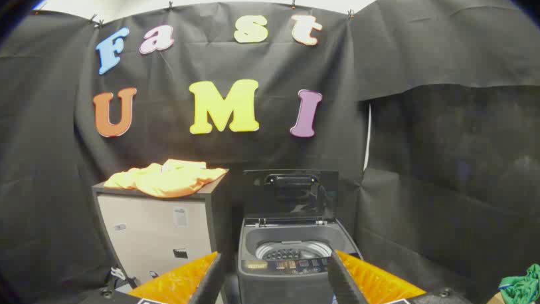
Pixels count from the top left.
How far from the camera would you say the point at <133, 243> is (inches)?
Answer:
The point at <133, 243> sits about 19.6 in away.
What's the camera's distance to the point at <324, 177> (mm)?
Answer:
I'd estimate 759 mm.
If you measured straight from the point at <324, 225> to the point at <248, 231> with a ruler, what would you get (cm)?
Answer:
About 28.3 cm.
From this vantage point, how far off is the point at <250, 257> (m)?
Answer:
It's about 0.570 m away.
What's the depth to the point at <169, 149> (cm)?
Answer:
Its depth is about 105.4 cm.
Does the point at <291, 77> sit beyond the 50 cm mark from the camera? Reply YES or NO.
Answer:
YES
